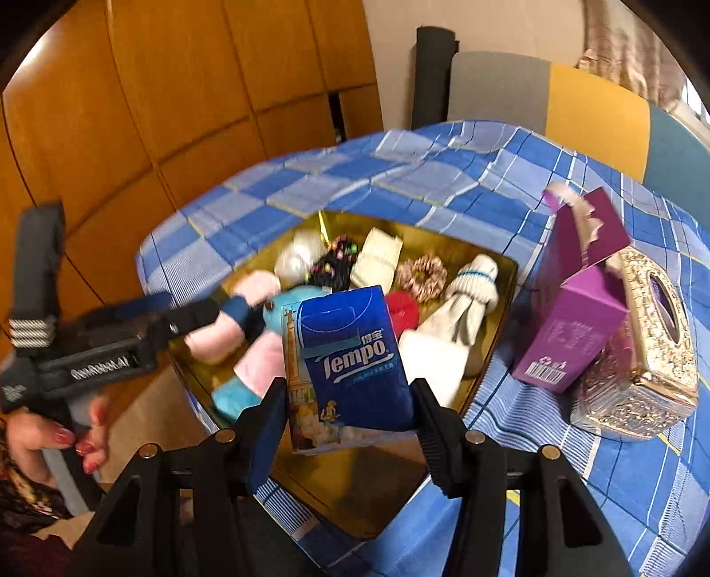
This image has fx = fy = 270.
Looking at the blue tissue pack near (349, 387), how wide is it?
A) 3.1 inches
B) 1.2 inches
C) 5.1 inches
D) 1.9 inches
D
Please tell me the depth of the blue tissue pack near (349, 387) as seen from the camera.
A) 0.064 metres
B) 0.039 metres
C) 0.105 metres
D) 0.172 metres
C
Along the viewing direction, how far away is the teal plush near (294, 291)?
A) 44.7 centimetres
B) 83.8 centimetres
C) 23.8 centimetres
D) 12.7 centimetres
C
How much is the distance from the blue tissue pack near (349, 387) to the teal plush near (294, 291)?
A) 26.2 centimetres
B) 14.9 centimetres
B
